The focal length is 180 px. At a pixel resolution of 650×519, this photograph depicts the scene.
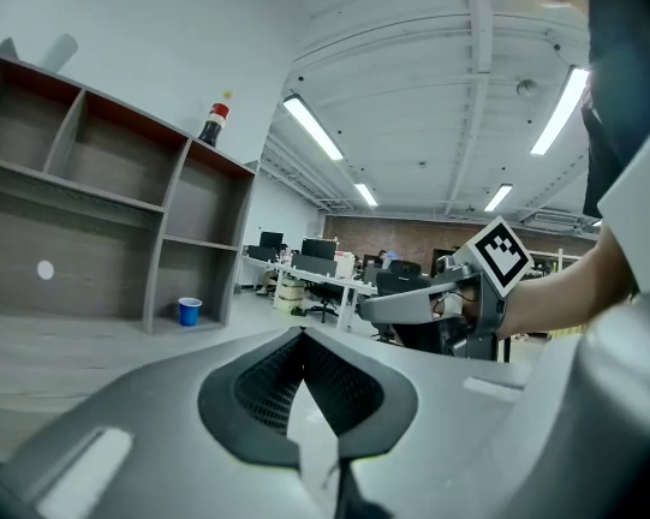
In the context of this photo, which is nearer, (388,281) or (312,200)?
(388,281)

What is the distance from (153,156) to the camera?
347mm

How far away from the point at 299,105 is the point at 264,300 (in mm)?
3144

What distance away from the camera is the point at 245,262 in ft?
11.538

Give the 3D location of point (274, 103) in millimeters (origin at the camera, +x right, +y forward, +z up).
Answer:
(-237, 700, 784)

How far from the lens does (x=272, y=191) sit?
13.159 ft

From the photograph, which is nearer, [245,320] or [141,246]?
[141,246]

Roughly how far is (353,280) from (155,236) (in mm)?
2383

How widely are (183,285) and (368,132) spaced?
2.866m

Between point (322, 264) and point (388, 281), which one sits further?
point (322, 264)

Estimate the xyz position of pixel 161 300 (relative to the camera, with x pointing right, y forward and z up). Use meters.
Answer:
(-0.529, 0.458, -0.152)

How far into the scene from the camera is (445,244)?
4485mm

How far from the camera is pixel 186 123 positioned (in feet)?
1.308

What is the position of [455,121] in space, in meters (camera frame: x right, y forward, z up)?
(1.716, 1.684, 1.659)

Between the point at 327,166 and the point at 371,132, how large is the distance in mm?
1318

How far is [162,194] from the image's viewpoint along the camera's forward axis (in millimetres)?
402

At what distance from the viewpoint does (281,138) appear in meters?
2.609

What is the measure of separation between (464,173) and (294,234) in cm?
411.7

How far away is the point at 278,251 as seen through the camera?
10.800ft

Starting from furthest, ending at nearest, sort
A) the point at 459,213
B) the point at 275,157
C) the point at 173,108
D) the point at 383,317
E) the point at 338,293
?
the point at 459,213
the point at 275,157
the point at 338,293
the point at 173,108
the point at 383,317

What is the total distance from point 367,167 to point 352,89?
1.767 metres

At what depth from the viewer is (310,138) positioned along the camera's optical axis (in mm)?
2573

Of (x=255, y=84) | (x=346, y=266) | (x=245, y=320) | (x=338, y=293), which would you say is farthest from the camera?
(x=338, y=293)
